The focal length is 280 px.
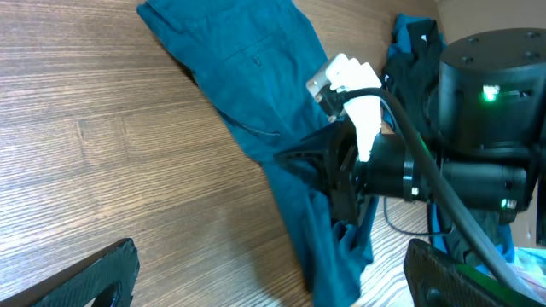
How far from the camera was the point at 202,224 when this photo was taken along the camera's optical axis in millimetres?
302

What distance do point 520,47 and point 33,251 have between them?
1.177 ft

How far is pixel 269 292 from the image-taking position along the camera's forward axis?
13.14 inches

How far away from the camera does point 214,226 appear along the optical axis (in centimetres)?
30.9

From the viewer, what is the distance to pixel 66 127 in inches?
9.71

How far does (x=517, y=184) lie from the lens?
174 millimetres

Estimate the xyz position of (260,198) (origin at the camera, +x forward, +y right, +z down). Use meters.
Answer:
(0.350, -0.016, 0.056)

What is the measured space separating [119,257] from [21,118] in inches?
8.96

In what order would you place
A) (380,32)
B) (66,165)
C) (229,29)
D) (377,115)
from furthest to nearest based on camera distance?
(380,32)
(229,29)
(66,165)
(377,115)

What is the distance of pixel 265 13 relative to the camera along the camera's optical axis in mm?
402

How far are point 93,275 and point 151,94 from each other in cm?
25.6

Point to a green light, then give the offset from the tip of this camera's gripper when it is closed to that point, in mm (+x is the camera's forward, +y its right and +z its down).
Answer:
(488, 95), offset (54, 118, -66)

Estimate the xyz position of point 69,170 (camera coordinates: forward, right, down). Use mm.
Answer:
(242, -180, 14)

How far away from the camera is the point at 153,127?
290 millimetres

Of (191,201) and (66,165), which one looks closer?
(66,165)

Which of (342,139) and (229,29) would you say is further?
(229,29)

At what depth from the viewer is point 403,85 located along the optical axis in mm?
562
